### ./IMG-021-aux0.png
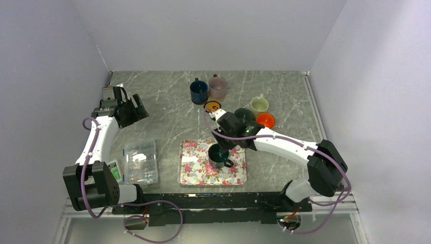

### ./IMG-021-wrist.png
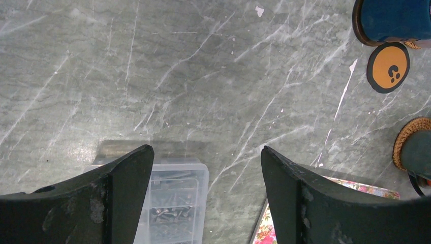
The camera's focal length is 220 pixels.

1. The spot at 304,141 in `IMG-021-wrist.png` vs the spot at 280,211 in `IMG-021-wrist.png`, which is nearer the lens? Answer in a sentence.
The spot at 280,211 in `IMG-021-wrist.png` is in front.
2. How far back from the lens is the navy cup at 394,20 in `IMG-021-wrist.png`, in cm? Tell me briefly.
Around 27.1 cm.
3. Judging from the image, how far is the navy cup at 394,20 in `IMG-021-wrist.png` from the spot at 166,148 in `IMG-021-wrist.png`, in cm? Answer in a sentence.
It comes to 32.7 cm.
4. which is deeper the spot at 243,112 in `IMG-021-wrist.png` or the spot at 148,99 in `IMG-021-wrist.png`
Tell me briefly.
the spot at 243,112 in `IMG-021-wrist.png`
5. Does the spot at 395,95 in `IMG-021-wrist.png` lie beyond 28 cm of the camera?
Yep.
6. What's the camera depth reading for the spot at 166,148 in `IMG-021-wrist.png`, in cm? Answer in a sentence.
The depth is 28.1 cm.
